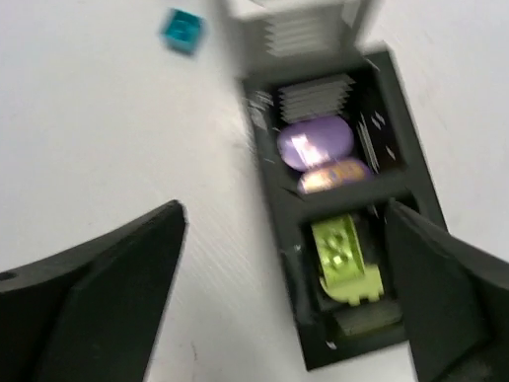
find the forward offset of the lime green brick located at (340, 259) from the fingertips along the gripper's pointing direction
No need to be exact. Reply in plain English. Answer: 6 centimetres from the fingertips.
What's the horizontal offset of the lime green brick located at (340, 259) from the tool tip in this view? No need to be exact. Reply in plain English. Answer: I'd say 4 centimetres right.
